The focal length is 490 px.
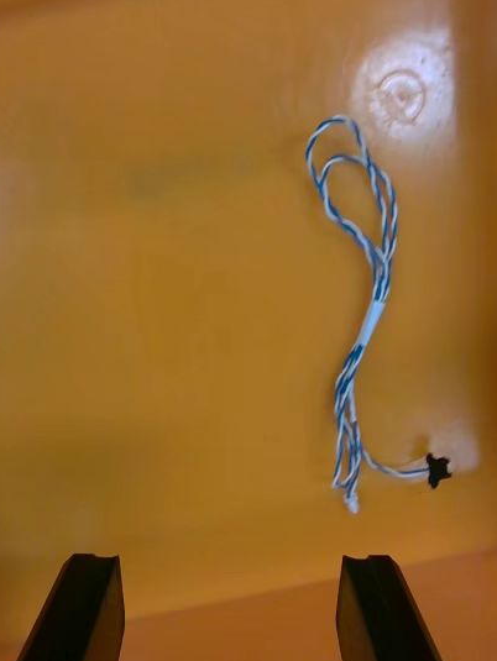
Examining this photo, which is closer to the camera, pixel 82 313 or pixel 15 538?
pixel 82 313

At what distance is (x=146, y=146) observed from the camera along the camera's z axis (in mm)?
181

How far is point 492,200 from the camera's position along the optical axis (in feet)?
0.641

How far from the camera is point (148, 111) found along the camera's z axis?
17.7 cm

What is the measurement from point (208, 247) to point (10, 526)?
16.0 centimetres

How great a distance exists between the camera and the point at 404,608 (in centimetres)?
8.7

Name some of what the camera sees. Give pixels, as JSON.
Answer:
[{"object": "twisted blue-and-white cable", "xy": [381, 281]}]

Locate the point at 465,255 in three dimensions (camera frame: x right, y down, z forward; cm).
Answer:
(8.8, -3.1, 20.1)

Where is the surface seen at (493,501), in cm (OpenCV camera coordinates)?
(11.8, 8.3, 23.7)

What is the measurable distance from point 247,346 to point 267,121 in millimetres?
88

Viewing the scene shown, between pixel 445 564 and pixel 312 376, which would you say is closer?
pixel 312 376

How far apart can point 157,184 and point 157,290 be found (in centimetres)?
4.1

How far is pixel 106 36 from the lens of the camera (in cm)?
17.0

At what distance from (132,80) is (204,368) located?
0.373 ft

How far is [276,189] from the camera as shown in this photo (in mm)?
188

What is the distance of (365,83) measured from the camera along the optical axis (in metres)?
0.180

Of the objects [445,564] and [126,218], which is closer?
[126,218]

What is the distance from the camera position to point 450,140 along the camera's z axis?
0.188 metres
